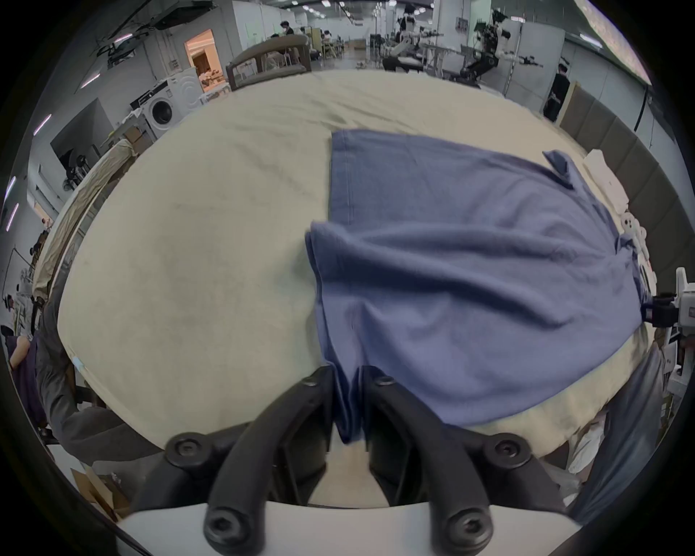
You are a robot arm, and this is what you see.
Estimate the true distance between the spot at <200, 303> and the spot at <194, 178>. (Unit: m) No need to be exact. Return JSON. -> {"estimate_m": 0.22}
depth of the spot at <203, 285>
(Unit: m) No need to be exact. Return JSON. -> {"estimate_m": 0.16}
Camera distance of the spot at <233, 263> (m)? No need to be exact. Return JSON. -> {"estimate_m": 0.16}
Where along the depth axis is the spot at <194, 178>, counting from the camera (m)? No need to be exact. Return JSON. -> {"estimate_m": 0.23}
